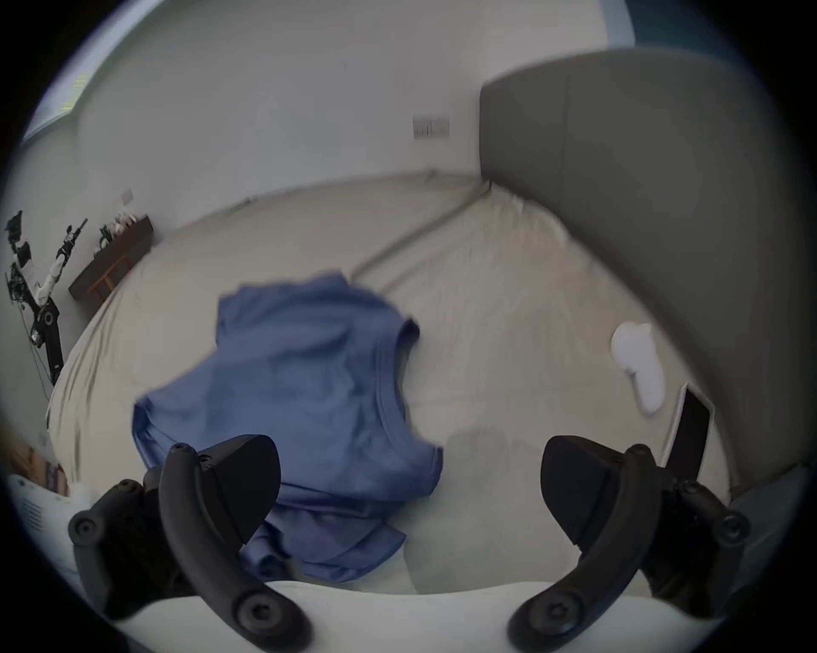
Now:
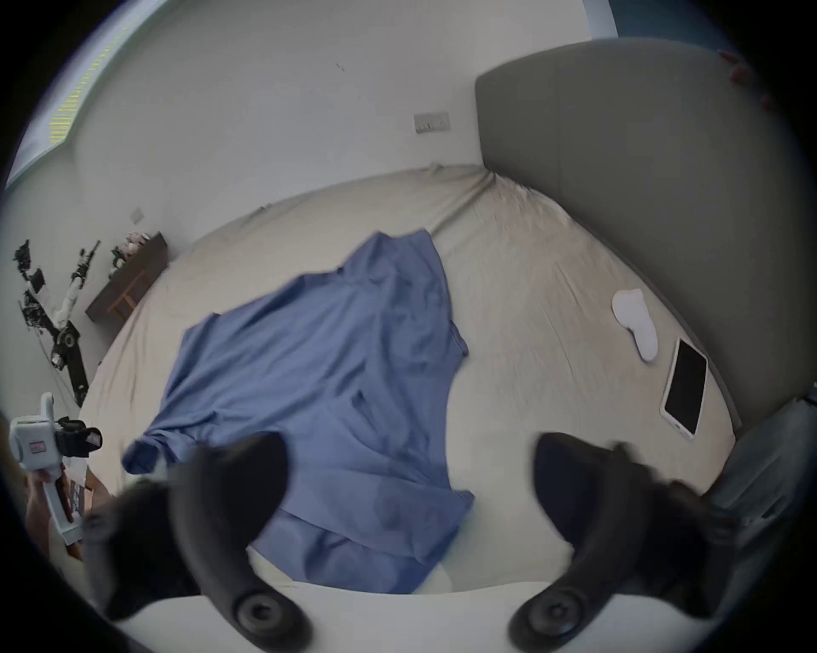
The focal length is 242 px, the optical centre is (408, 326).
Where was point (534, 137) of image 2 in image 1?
[536, 146]
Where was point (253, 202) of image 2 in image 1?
[240, 193]
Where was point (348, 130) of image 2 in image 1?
[343, 127]
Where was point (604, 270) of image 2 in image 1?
[604, 297]
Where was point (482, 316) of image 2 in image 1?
[447, 347]
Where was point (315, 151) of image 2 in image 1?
[307, 146]
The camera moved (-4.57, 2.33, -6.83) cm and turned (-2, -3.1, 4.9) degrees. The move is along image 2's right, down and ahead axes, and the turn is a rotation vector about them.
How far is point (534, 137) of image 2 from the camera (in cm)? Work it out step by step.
Match in image 1: (536, 146)
Lens distortion: too large to triangulate
Depth ≈ 53.7 cm
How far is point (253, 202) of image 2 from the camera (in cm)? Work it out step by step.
Match in image 1: (240, 193)
Lens distortion: too large to triangulate
Depth ≈ 113.6 cm
